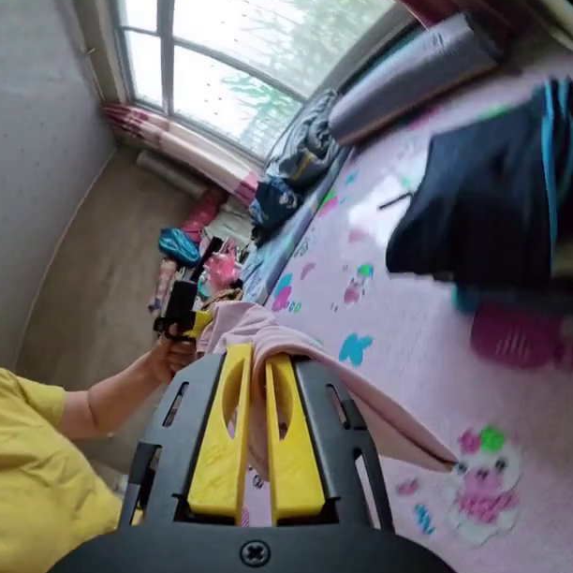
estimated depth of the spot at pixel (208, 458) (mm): 60
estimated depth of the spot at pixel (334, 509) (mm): 49
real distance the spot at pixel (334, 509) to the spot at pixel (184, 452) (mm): 44
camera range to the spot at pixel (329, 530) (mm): 39
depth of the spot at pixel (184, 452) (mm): 59
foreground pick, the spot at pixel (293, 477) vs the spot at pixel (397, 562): spot at pixel (397, 562)
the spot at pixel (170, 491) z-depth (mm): 48
